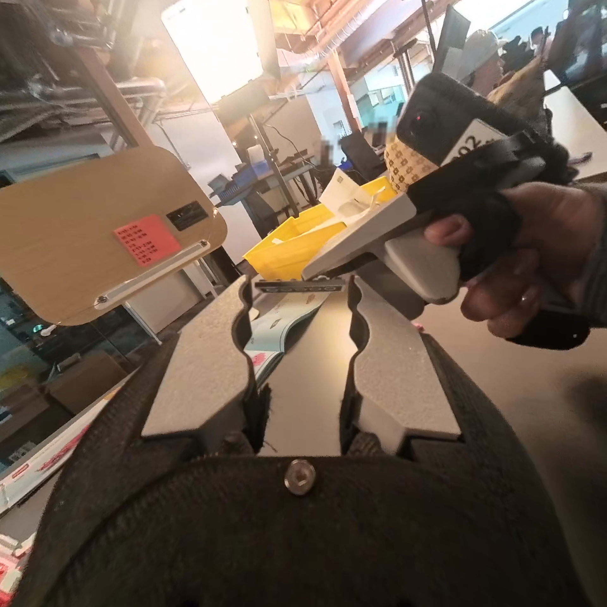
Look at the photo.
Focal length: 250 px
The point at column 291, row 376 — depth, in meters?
The point at column 291, row 376 sits about 0.296 meters away.
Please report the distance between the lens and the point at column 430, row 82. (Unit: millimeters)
About 173 millimeters.
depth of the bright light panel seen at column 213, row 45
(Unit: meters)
That's 0.685 meters.
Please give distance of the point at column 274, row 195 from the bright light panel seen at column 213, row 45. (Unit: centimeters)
They're about 362.4 centimeters apart.
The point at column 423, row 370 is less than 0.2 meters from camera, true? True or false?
True
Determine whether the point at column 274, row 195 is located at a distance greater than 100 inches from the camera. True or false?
True
